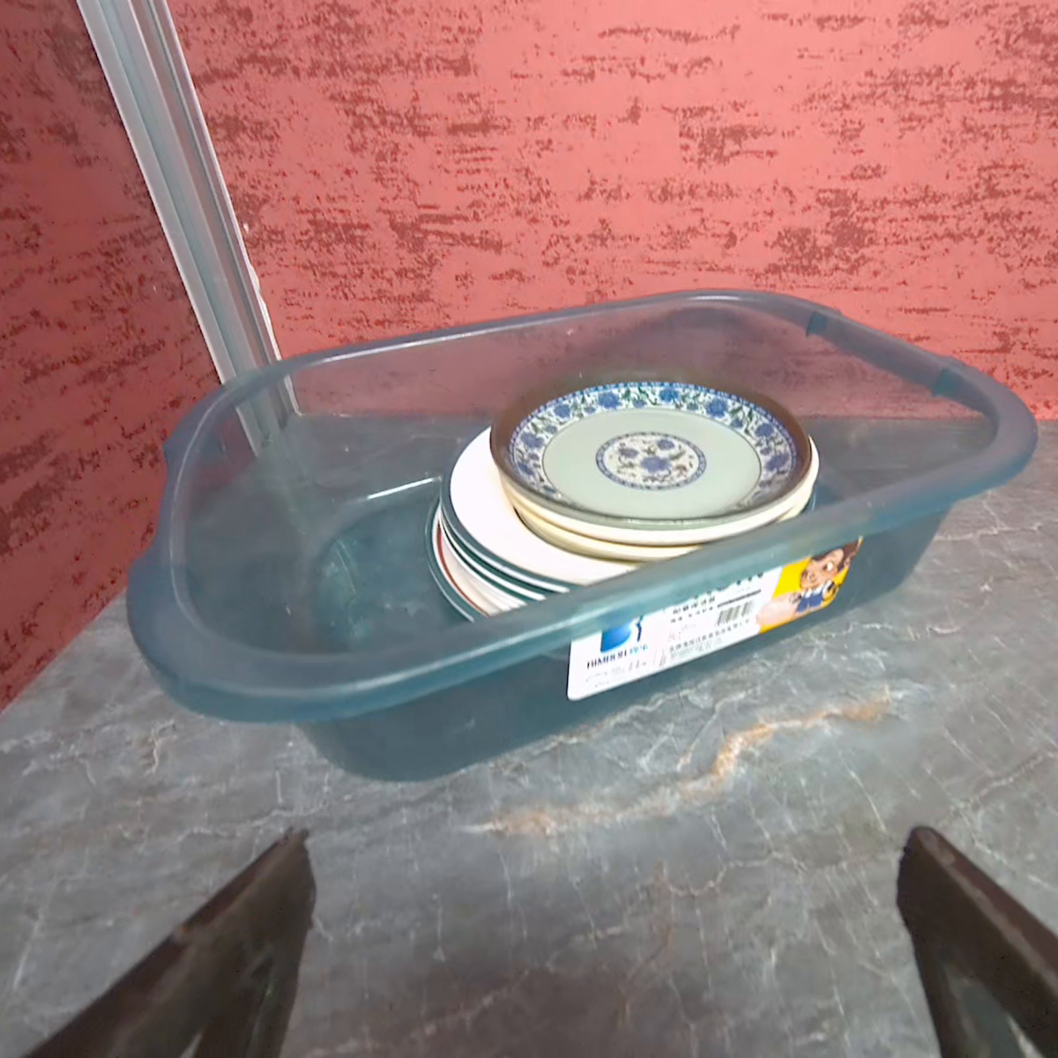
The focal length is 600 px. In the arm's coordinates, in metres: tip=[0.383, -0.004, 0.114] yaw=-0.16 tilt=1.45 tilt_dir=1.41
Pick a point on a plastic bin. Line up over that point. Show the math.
Plastic bin: at (407, 680)
Spot straight below the gripper: below the image
Error right in the image ≈ -0.050 m
Error up in the image ≈ 0.057 m
Image right, in the arm's axes = (cos(yaw), sin(yaw)) = (cos(-0.16), sin(-0.16)) = (0.987, -0.159)
Image up, in the arm's axes = (-sin(yaw), cos(yaw)) = (0.159, 0.987)
Move = error right * image right + error up * image up = -0.050 * (0.987, -0.159) + 0.057 * (0.159, 0.987) = (-0.040, 0.064) m
Target = tip + move = (0.383, -0.004) + (-0.040, 0.064) = (0.343, 0.060) m
Length of the move = sqrt((-0.040)^2 + 0.064^2) = 0.075 m
Lined up to begin with (within 0.02 m)? 0.075 >= 0.02, so no
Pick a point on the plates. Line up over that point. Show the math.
Plates: at (650, 452)
Spot straight below the gripper: below the image
Error right in the image ≈ 0.025 m
Error up in the image ≈ 0.217 m
Image right, in the arm's axes = (cos(yaw), sin(yaw)) = (cos(-0.16), sin(-0.16)) = (0.987, -0.159)
Image up, in the arm's axes = (-sin(yaw), cos(yaw)) = (0.159, 0.987)
Move = error right * image right + error up * image up = 0.025 * (0.987, -0.159) + 0.217 * (0.159, 0.987) = (0.059, 0.210) m
Target = tip + move = (0.383, -0.004) + (0.059, 0.210) = (0.442, 0.206) m
Length of the move = sqrt(0.059^2 + 0.210^2) = 0.218 m
Lined up to begin with (within 0.02 m)? 0.218 >= 0.02, so no
